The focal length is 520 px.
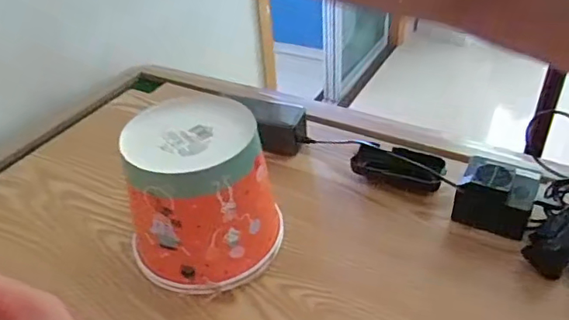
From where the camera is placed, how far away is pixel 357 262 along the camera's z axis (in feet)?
1.772

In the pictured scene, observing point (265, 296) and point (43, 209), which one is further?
point (43, 209)

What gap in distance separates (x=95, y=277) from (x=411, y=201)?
36.0cm

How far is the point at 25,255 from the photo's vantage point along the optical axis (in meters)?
0.566

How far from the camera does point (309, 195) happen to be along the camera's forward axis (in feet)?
2.074

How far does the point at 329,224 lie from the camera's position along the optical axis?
58.9 cm

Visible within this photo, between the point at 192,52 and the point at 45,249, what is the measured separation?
0.420 metres

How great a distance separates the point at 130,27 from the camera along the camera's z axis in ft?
2.678

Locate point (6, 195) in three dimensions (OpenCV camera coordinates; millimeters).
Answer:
(-351, 45, 660)

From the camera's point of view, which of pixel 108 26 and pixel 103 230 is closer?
pixel 103 230

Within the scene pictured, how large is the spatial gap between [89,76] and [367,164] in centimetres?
49.4

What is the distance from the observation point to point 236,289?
52.2 centimetres

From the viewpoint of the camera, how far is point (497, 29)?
0.297 meters

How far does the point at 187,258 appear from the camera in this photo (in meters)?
0.499

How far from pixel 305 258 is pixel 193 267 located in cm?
11.9

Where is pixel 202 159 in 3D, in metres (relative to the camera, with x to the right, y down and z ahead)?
(-0.074, -0.001, 0.474)

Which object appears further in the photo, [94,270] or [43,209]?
[43,209]

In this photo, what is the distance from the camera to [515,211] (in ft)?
1.807

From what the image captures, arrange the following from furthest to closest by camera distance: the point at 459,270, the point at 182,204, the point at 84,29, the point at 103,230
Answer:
the point at 84,29 → the point at 103,230 → the point at 459,270 → the point at 182,204

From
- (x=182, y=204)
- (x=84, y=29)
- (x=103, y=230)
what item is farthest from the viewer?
(x=84, y=29)

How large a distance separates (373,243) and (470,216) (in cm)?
11.2

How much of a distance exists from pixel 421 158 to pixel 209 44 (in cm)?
41.1

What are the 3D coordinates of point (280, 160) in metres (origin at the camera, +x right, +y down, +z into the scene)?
(-0.005, 0.000, 0.703)
